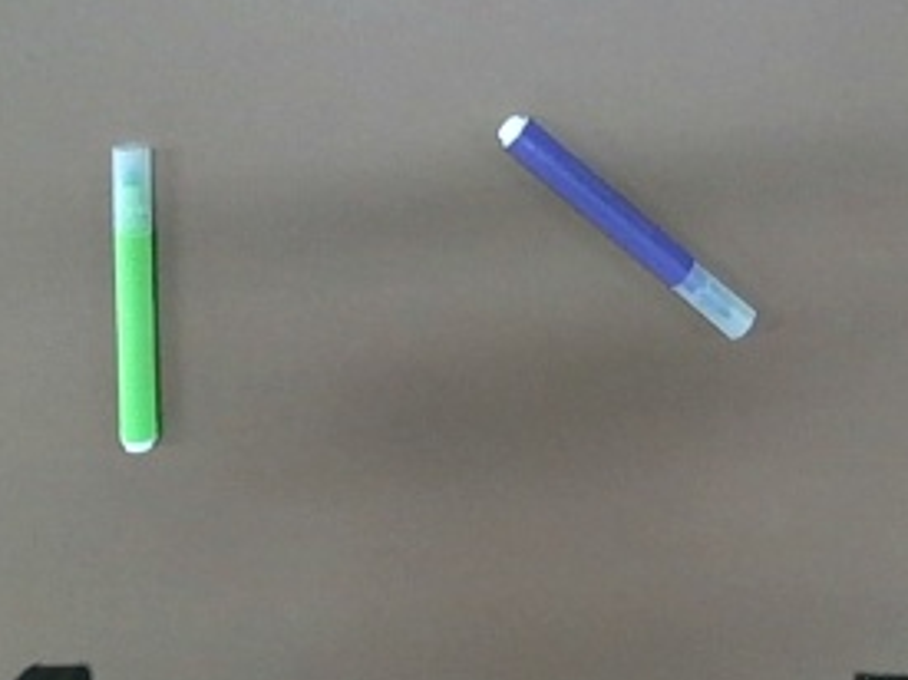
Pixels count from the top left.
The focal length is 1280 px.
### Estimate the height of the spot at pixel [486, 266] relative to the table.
Its height is 0.0 inches.

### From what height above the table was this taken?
The camera is at 20.4 inches.

